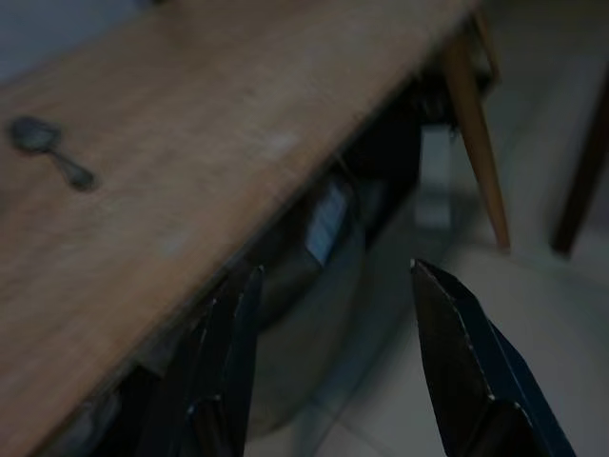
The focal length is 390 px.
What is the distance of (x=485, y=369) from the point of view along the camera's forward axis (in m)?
0.07

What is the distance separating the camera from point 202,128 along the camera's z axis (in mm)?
359

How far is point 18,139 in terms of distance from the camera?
425mm

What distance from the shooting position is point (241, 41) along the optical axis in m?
0.50

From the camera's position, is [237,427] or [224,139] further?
[224,139]

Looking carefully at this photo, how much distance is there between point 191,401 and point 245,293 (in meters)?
0.03

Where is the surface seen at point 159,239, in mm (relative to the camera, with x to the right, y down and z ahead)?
(-101, 10, 261)

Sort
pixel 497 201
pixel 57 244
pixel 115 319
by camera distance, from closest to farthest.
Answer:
1. pixel 115 319
2. pixel 57 244
3. pixel 497 201

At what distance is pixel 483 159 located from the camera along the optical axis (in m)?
0.77

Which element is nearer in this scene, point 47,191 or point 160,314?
point 160,314

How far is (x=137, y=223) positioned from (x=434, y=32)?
12.87 inches

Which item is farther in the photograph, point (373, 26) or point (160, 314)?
point (373, 26)

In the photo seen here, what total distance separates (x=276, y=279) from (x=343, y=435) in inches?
16.70

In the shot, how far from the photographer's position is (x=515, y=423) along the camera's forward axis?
6.5 centimetres

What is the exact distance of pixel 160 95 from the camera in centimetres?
44.2

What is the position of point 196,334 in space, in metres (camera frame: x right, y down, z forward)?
(-0.023, 0.023, 0.080)

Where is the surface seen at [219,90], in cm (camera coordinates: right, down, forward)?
(-9.5, -14.1, 40.7)

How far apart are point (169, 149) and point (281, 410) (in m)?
0.63

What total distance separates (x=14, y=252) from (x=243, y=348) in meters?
0.30

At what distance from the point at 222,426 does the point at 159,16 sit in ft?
3.02

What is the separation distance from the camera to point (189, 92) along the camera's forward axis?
16.77 inches

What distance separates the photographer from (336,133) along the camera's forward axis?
1.007 feet

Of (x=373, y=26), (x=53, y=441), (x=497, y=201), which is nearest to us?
(x=53, y=441)
